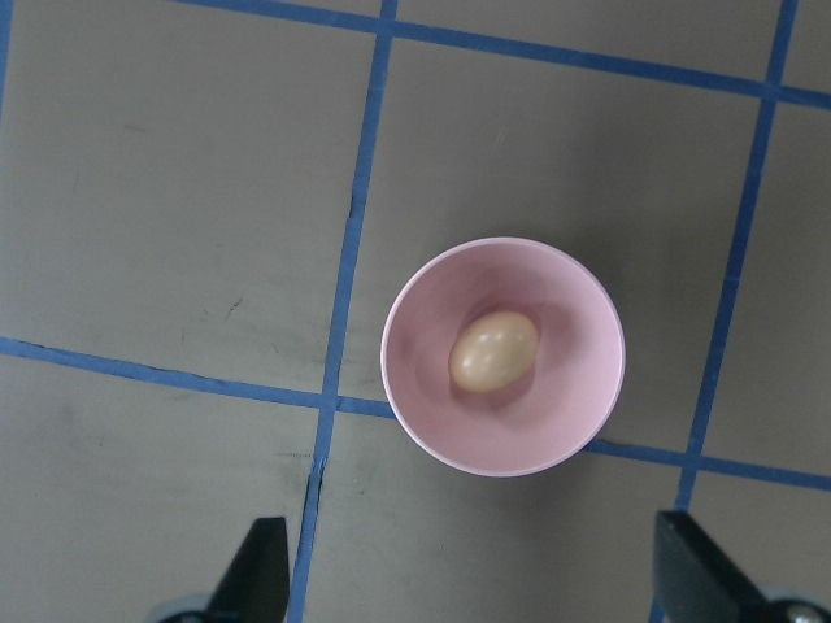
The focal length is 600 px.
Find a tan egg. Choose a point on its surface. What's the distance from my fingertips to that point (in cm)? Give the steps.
Where the fingertips would meet: pixel (465, 529), depth: about 16.0 cm
Tan egg: pixel (495, 351), depth: about 35.8 cm
Ahead = object depth - fingertip depth = 35.8 - 16.0 = 19.8 cm
Right of the fingertips: about 3.2 cm
Down from the fingertips: about -3.4 cm
Straight-line distance = sqrt(ahead^2 + right^2 + down^2) = sqrt(19.8^2 + 3.2^2 + (-3.4)^2) = 20.3 cm
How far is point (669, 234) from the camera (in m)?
0.376
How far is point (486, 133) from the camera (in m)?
0.372
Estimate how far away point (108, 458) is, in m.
0.400
